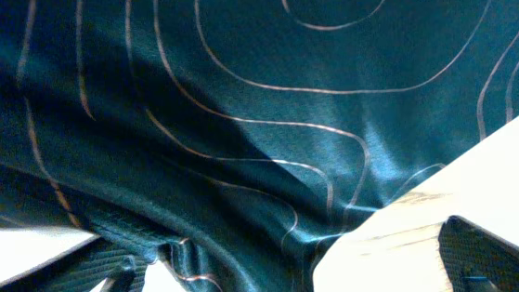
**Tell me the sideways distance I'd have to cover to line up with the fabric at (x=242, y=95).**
1.5 cm left

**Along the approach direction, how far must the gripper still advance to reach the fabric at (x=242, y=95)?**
1.0 cm

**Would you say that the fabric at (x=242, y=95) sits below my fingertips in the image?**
no

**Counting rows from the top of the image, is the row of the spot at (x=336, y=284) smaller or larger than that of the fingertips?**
larger

